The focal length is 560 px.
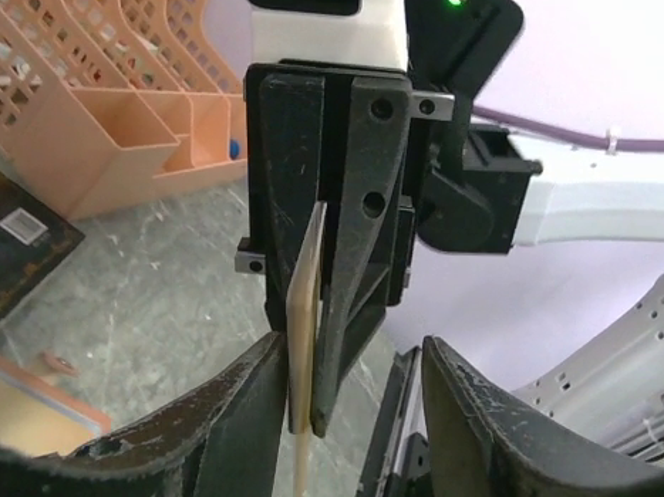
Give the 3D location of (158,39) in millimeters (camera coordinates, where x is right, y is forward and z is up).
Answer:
(-197, 657, 239)

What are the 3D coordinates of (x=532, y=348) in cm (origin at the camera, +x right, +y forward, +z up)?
(28.9, 78.1, -14.4)

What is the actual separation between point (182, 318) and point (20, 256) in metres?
0.142

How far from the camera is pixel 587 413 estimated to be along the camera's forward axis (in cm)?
44.5

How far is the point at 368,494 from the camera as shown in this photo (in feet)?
1.699

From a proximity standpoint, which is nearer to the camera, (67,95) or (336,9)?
(336,9)

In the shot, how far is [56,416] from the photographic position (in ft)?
1.055

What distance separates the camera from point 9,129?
460mm

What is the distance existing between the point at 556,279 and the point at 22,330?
62.3 cm

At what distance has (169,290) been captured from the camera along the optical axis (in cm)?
50.8

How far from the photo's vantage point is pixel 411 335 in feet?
2.685

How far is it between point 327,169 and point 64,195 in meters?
0.330

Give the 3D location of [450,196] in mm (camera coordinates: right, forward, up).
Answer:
(62, 293, 27)

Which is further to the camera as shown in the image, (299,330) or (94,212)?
(94,212)

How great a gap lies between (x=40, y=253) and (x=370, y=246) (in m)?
0.309

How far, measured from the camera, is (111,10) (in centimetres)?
59.3

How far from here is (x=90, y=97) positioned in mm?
459

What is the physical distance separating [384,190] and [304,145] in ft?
0.106

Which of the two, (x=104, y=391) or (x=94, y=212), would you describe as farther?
(x=94, y=212)

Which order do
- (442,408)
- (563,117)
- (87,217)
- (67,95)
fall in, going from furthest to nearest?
(563,117) → (87,217) → (67,95) → (442,408)

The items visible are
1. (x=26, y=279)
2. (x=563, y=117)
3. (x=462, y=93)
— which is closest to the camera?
(x=462, y=93)

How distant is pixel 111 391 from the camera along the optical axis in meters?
0.392

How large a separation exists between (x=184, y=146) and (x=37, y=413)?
0.333m
